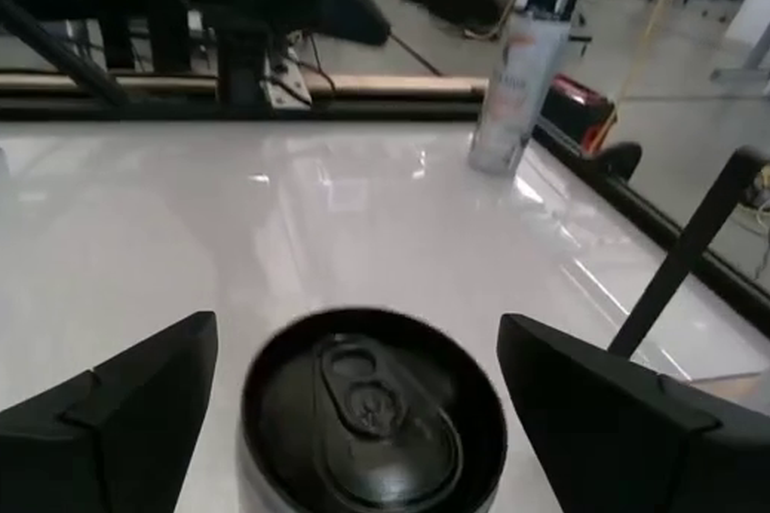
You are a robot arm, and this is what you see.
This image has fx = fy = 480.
Prompt: Before I do anything, I need to know how wide the white can at (536,36) is.
a) 218 millimetres
b) 28 millimetres
c) 55 millimetres
d) 110 millimetres
Response: c)

Prompt: In the real world, how long is the white can at (536,36)?
a) 155 millimetres
b) 267 millimetres
Response: a)

